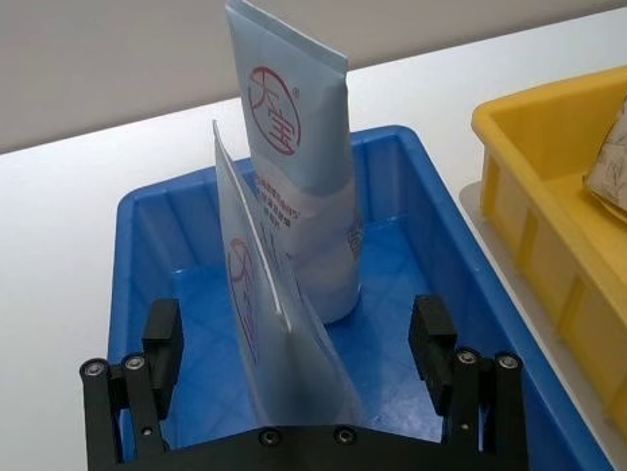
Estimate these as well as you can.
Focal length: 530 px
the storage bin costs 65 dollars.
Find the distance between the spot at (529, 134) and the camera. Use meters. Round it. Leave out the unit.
0.34
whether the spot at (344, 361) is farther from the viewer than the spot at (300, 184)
yes
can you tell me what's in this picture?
a black gripper is reaching over a blue bin holding two pale packages with red logos, with a yellow bin off to the right on a white table.
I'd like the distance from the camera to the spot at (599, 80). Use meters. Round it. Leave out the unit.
0.33
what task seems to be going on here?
picking items from a bin
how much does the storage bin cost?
it costs 65 dollars.
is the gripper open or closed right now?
the gripper is open.
